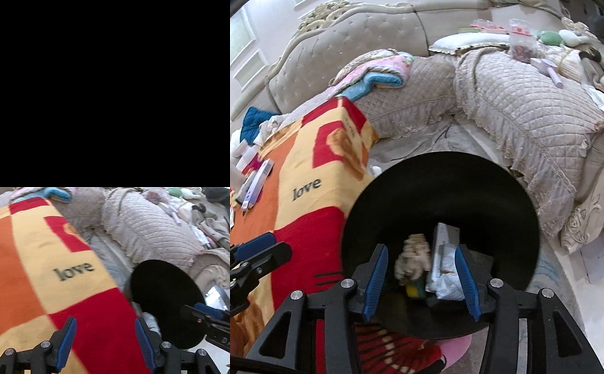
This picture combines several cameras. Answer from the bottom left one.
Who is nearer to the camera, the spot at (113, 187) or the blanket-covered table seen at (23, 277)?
the blanket-covered table seen at (23, 277)
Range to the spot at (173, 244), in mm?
627 millimeters
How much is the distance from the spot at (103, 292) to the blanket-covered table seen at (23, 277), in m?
0.116 meters
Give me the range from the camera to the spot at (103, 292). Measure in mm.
171 millimeters
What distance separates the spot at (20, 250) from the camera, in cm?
16.9 centimeters
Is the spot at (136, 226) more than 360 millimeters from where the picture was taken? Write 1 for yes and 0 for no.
1
